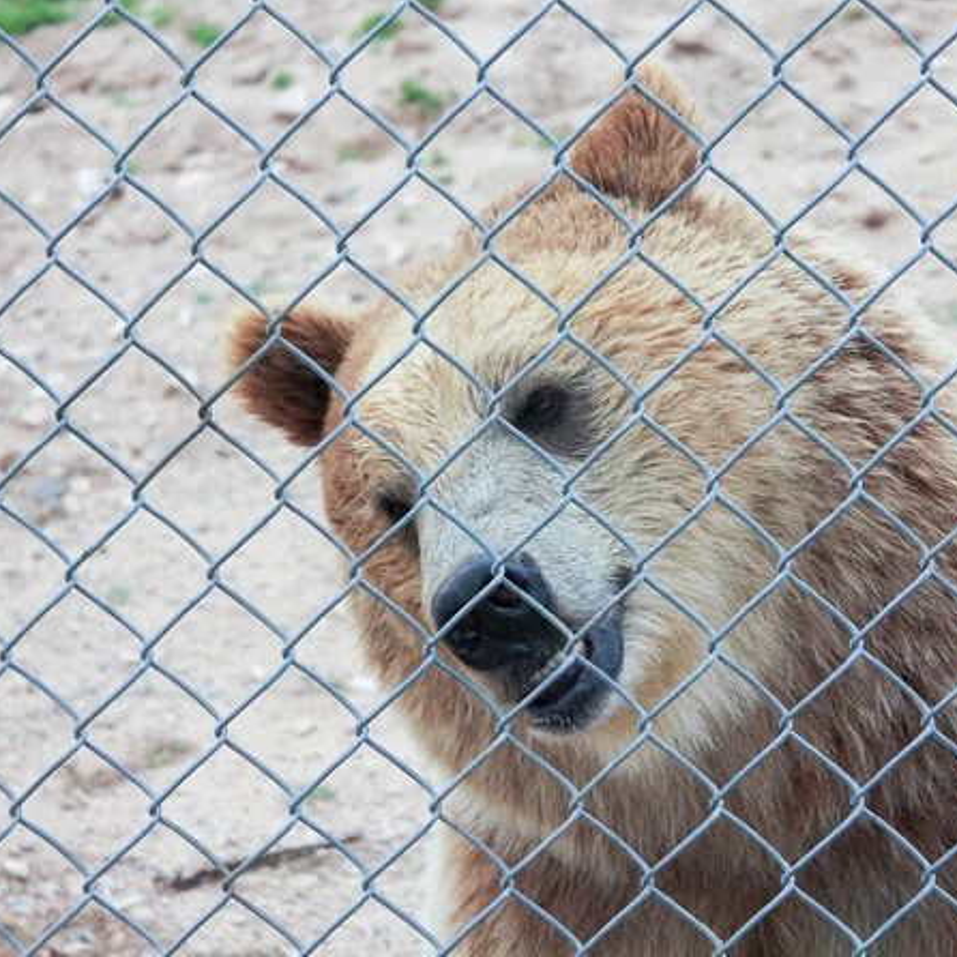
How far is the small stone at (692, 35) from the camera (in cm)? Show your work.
Edge pixels: (669, 45), (714, 45)
Actual span: about 21.5 cm
Span in pixels = 714 - 669 = 45 px
Focal length: about 1780 px
Depth = focal length * actual span / span in pixels = 1780 * 21.5 / 45 = 850.4 cm
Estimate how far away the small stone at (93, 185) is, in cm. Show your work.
Edge pixels: (73, 183), (110, 183)
Actual span: about 17.3 cm
Span in pixels = 110 - 73 = 37 px
Depth = focal length * actual span / span in pixels = 1780 * 17.3 / 37 = 832.3 cm
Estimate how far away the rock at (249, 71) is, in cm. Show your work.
Edge pixels: (232, 75), (269, 71)
Actual span: about 18.8 cm
Span in pixels = sqrt((269 - 232)^2 + (75 - 71)^2) = 37 px
Depth = focal length * actual span / span in pixels = 1780 * 18.8 / 37 = 904.4 cm
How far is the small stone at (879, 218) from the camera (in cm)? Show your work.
Edge pixels: (858, 218), (895, 218)
Actual span: about 15.0 cm
Span in pixels = 895 - 858 = 37 px
Depth = focal length * actual span / span in pixels = 1780 * 15.0 / 37 = 721.6 cm
